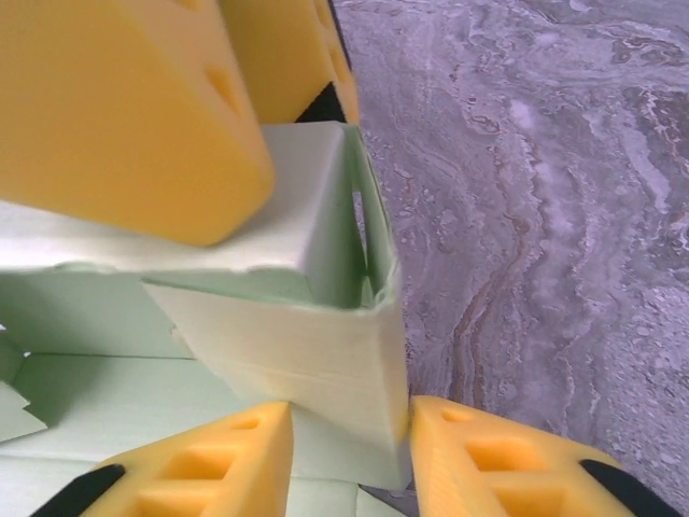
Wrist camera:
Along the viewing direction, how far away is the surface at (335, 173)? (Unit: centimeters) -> about 7.2 centimeters
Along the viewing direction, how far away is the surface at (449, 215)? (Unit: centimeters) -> about 20.7 centimeters
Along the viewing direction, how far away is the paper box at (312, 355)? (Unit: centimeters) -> about 7.2 centimeters
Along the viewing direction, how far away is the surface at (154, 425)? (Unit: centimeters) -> about 14.0 centimeters
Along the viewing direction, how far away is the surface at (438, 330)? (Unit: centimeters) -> about 16.6 centimeters
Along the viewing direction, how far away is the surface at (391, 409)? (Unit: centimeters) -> about 8.5 centimeters
